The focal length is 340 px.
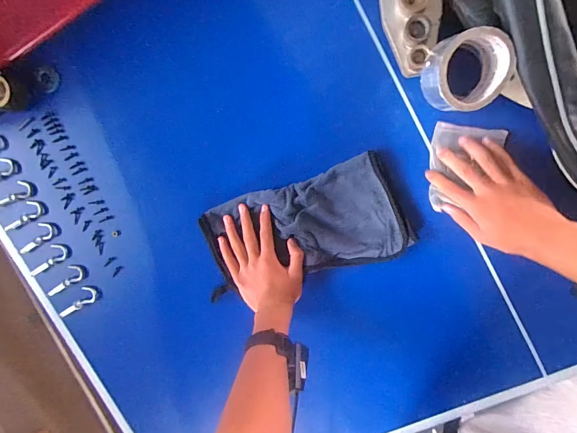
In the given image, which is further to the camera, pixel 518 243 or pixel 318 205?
pixel 318 205

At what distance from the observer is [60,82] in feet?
1.831

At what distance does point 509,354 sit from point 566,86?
407 millimetres

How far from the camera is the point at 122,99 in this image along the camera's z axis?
1.838 ft

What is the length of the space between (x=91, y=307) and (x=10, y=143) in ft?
1.069

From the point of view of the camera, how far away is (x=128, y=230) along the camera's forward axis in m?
0.613

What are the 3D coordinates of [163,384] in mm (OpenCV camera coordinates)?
(-260, 351, 707)

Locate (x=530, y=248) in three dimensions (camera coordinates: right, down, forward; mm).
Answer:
(298, 40, 418)

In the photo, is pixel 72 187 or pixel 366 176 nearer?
pixel 366 176

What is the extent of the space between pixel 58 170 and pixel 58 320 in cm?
28.4

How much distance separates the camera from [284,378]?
0.452 metres

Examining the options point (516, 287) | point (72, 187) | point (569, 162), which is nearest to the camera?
point (569, 162)

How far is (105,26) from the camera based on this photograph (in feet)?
1.765

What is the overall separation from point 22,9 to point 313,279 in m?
0.593

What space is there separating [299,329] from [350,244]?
170 mm

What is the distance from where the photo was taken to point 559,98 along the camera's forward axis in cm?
39.6

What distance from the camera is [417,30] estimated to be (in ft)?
1.440

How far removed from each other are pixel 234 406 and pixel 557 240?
41.8cm

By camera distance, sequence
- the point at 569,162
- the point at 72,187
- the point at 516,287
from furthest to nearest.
the point at 72,187
the point at 516,287
the point at 569,162

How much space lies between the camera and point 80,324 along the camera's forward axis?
2.147 ft

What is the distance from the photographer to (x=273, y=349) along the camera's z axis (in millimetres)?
459

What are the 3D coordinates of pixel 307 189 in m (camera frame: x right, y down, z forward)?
(0.030, -0.043, 0.530)
